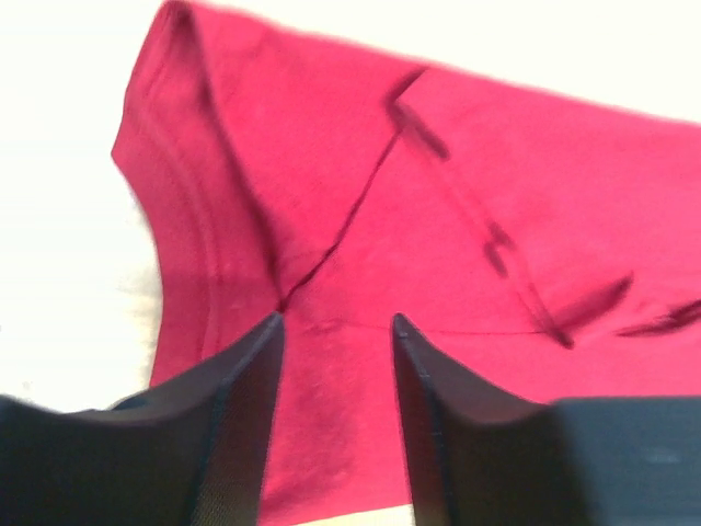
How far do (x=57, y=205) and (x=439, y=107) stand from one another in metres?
0.18

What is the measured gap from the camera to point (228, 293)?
19.2 centimetres

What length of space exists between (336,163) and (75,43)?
4.39 inches

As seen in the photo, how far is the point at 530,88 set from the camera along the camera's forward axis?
23.6cm

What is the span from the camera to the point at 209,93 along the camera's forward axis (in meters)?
0.18

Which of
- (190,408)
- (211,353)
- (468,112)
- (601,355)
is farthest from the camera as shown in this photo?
(601,355)

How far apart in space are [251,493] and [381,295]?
0.13 meters

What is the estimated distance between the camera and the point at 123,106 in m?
0.17

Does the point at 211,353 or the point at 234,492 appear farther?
the point at 211,353

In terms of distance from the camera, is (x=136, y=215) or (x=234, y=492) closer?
(x=234, y=492)

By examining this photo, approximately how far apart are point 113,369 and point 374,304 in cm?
12.2

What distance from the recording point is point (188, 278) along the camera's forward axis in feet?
0.61

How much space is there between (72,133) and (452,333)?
202mm

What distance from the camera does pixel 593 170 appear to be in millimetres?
260

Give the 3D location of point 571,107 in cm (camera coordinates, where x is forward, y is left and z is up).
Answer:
(24.8, -12.7, 9.3)

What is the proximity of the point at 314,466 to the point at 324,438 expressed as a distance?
15mm

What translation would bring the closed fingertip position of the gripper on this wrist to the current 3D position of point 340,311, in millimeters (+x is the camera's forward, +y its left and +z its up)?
(62, 0, -3)

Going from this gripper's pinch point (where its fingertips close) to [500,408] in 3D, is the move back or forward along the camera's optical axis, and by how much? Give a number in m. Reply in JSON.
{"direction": "back", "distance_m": 0.079}

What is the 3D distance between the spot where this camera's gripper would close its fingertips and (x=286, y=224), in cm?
6.5

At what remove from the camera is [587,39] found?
0.802 feet

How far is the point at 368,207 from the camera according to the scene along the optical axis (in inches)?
8.22

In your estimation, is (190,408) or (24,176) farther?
(24,176)

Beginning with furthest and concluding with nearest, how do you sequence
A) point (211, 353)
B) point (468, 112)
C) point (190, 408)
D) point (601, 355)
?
point (601, 355), point (468, 112), point (211, 353), point (190, 408)

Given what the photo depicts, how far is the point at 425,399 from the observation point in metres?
0.08

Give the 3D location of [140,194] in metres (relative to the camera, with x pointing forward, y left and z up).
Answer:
(0.175, 0.087, 0.030)

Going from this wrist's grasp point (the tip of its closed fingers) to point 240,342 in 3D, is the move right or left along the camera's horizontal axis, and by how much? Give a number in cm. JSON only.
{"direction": "left", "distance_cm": 2.4}

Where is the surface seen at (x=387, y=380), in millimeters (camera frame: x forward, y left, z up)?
(227, -18, -59)
